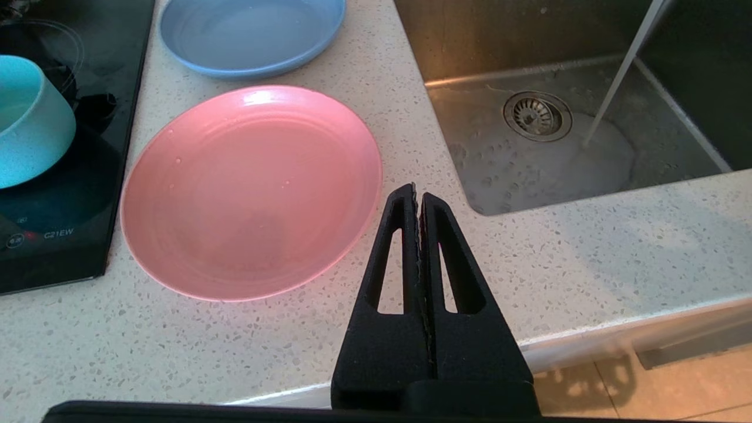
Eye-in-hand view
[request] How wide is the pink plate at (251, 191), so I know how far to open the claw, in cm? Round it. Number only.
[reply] 20
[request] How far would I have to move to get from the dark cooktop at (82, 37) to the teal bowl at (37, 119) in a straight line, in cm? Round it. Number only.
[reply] 20
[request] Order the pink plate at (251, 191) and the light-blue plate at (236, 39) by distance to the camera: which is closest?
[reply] pink plate
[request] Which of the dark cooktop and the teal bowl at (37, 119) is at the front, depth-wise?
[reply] teal bowl
